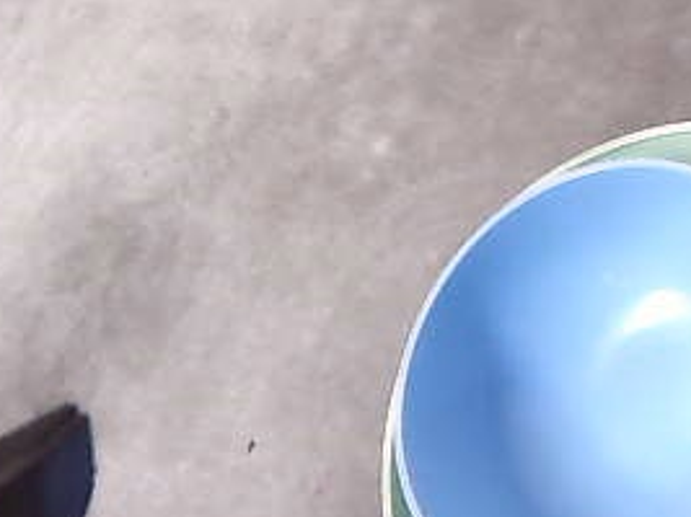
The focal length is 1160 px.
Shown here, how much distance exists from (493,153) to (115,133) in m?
0.247

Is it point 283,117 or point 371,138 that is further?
point 283,117

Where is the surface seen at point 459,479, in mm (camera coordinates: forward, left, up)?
(367, -35, -68)

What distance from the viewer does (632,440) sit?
1.218 feet

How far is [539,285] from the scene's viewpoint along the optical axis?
39.0 centimetres

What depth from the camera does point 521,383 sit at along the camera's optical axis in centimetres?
39.4

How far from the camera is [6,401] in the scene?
0.591 m

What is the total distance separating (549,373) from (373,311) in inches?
3.84

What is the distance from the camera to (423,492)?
13.94 inches

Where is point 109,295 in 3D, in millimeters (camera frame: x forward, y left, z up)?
(578, 109, -17)

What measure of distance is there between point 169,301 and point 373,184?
11.5 cm

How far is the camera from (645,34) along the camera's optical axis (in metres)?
0.442

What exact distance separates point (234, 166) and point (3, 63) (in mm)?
245

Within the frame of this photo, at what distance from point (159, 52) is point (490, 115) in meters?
0.238

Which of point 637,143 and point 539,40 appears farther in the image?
point 539,40

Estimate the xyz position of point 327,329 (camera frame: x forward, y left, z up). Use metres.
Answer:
(0.482, 0.007, -0.029)

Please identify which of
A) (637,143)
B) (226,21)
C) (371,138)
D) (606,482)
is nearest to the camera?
(606,482)

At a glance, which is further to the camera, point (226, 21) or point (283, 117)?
point (226, 21)

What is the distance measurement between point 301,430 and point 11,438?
35.3cm

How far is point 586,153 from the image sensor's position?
1.356 ft

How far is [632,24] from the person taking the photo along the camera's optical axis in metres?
0.448

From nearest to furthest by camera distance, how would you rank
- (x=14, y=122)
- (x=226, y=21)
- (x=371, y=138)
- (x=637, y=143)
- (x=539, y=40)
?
(x=637, y=143) → (x=539, y=40) → (x=371, y=138) → (x=226, y=21) → (x=14, y=122)

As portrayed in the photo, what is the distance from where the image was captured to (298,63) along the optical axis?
567mm
